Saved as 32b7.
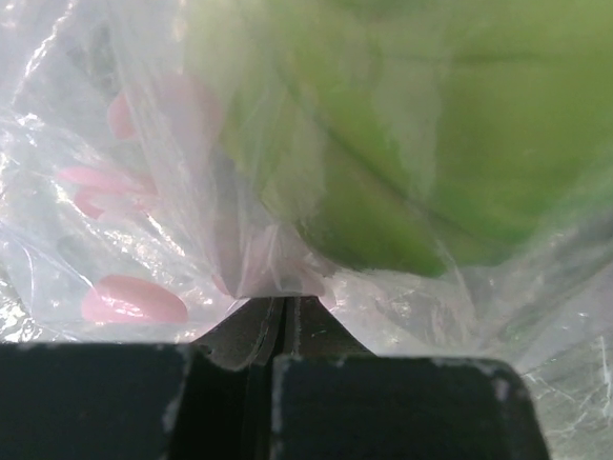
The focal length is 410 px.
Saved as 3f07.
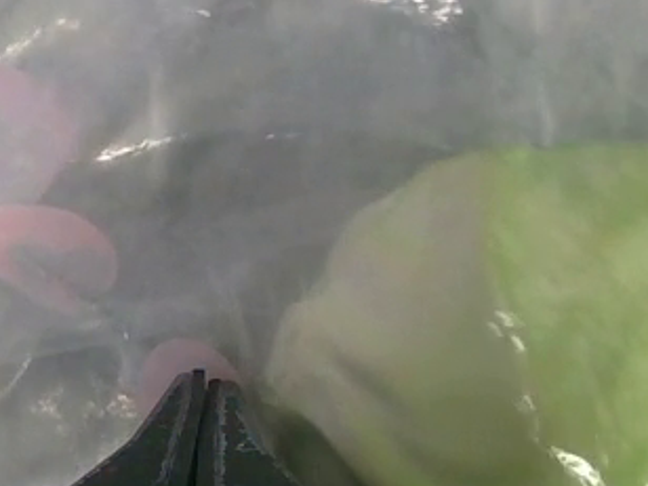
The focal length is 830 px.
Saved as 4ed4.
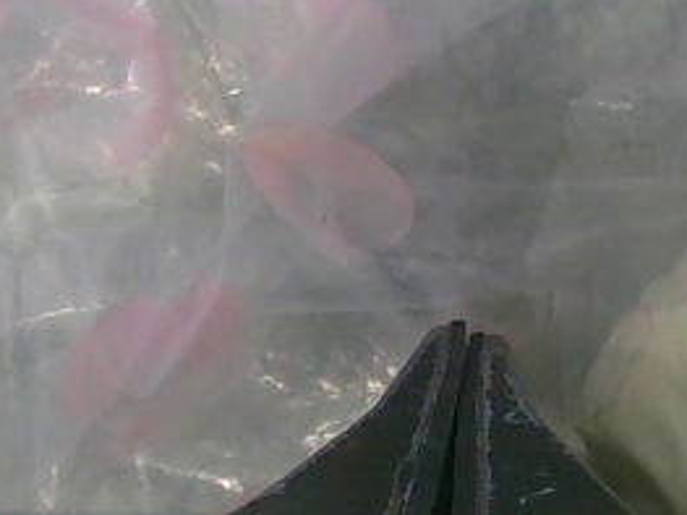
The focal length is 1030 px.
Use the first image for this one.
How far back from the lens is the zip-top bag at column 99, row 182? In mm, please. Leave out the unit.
172
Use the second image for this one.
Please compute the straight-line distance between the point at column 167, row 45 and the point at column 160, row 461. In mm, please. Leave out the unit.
88
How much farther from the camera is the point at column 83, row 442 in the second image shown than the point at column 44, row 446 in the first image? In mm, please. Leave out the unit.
141
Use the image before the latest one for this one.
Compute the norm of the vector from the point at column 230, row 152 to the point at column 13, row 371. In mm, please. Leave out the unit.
64
